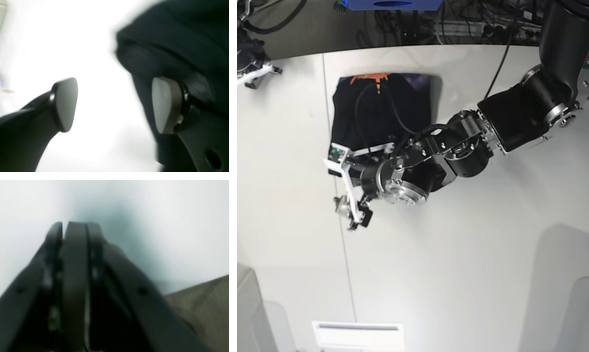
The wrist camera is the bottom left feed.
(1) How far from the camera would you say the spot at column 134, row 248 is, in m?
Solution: About 0.149 m from the camera.
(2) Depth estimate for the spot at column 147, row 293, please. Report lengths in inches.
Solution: I'd say 3.3 in.
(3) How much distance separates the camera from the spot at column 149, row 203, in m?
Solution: Estimated at 0.145 m.
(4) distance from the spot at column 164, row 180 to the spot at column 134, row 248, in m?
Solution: 0.035 m
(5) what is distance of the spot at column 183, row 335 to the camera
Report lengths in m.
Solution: Roughly 0.071 m from the viewpoint.
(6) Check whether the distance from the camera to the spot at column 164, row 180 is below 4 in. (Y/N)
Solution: N
